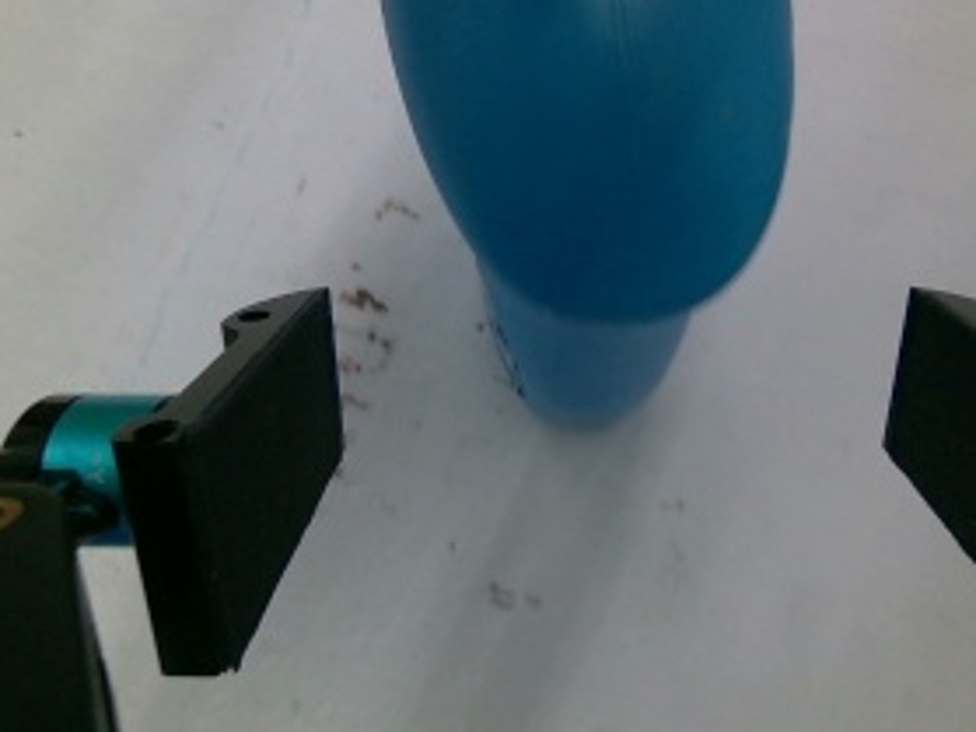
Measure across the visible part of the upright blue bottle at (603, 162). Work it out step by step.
Physical size ≈ 4.5 cm
Opposite edges: (428, 162), (785, 162)
Size in the image = 785 - 428 = 357 px
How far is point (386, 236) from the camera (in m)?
0.256
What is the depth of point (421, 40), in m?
0.088
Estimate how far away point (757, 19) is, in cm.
8.8
